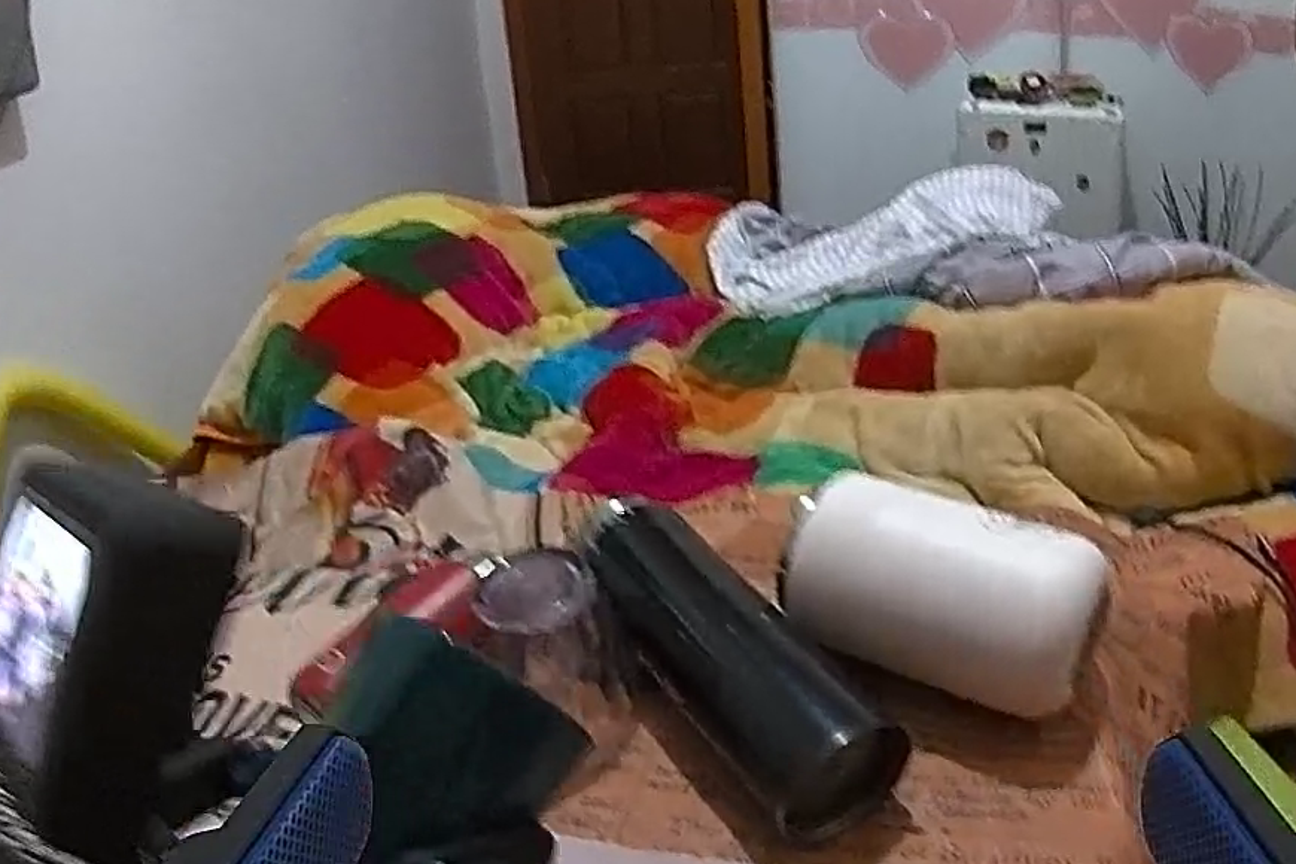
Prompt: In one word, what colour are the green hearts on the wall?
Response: Pink

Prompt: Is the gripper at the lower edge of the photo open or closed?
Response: Open

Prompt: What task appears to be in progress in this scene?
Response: Possibly picking up or sorting containers

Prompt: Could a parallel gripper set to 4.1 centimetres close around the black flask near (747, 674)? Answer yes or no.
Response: no

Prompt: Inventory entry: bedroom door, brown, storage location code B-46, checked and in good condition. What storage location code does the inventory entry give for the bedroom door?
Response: The inventory entry gives the storage location code as B-46.

